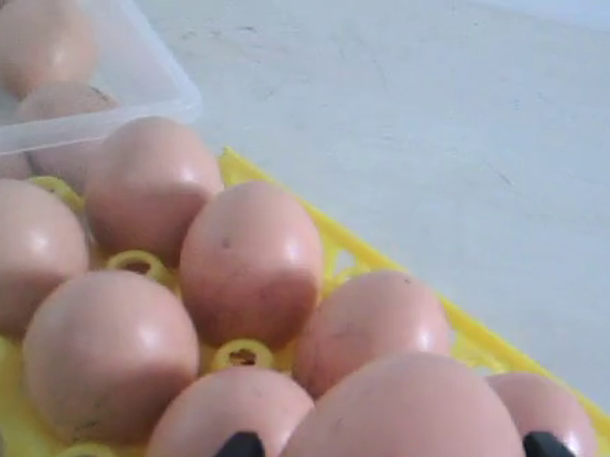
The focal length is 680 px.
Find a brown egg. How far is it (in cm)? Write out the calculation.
Location: (111, 343)
Edges: (51, 424), (162, 286)
Span in pixels = √((162 - 51)² + (424 - 286)²) = 177 px
Actual span ≈ 4.3 cm
Distance = focal length × actual span / span in pixels = 680 × 4.3 / 177 = 16.5 cm
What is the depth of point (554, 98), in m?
0.428
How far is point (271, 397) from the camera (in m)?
0.158
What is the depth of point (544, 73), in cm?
45.1
